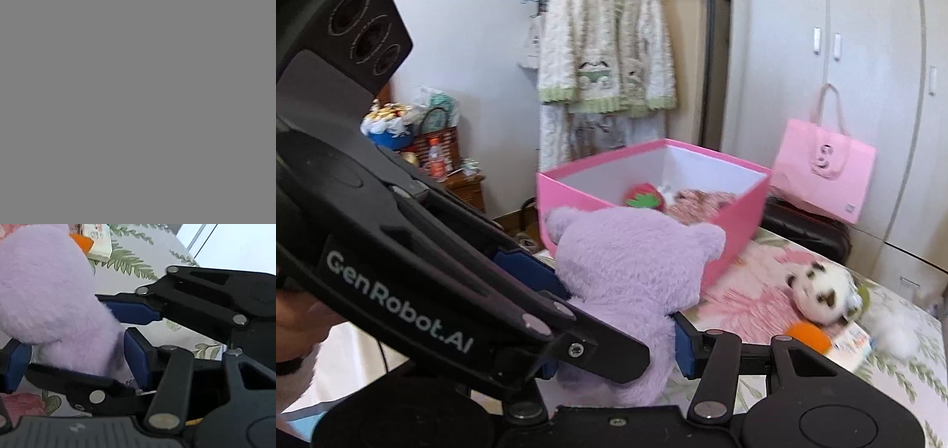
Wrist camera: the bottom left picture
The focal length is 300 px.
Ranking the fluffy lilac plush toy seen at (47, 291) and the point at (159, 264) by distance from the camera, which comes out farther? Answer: point at (159, 264)
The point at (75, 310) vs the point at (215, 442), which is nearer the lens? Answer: point at (215, 442)
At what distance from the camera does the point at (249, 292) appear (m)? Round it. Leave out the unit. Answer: 0.18
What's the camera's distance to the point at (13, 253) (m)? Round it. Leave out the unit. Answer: 0.13
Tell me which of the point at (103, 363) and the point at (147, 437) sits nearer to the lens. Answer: point at (147, 437)
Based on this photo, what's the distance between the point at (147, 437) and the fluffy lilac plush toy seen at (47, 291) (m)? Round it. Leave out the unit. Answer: 0.09
